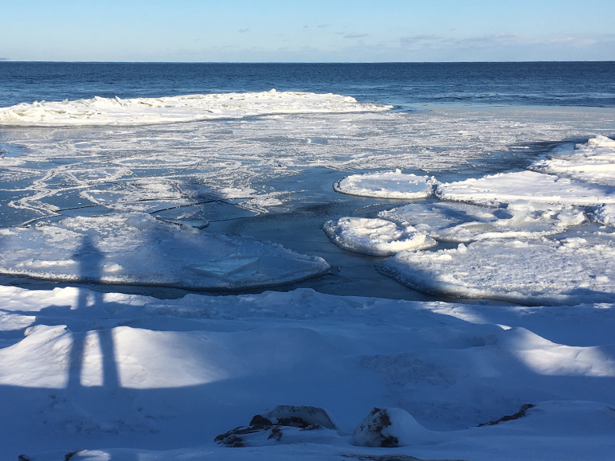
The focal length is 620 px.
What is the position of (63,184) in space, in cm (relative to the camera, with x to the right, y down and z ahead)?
(-324, -61, 800)

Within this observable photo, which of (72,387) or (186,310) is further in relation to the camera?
(186,310)

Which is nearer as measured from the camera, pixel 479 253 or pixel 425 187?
pixel 479 253

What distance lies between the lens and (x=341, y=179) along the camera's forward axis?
28.2ft

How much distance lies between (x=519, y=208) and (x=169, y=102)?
1836 cm

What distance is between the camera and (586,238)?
5840 millimetres

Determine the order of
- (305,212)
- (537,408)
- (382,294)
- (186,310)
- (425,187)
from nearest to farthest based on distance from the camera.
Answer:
(537,408) → (186,310) → (382,294) → (305,212) → (425,187)

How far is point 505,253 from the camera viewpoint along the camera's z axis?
209 inches

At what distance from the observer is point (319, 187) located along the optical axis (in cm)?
814

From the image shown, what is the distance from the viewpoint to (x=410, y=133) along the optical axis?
48.1 feet

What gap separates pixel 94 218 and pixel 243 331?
137 inches

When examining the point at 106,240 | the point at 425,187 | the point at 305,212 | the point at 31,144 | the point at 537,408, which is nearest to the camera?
the point at 537,408

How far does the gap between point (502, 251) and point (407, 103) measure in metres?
22.7

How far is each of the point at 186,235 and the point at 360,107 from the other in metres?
18.9

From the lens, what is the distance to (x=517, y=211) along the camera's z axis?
6.49 metres

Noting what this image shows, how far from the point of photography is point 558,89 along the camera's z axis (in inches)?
1513

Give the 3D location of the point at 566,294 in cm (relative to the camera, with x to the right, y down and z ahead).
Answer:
(176, 44, 443)

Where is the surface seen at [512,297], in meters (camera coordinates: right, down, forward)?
(1.40, 0.46, 4.41)

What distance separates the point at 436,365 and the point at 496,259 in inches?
96.8

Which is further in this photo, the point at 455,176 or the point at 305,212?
the point at 455,176

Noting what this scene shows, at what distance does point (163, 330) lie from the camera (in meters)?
3.26

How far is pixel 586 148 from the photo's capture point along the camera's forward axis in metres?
11.8

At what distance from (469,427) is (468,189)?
5770mm
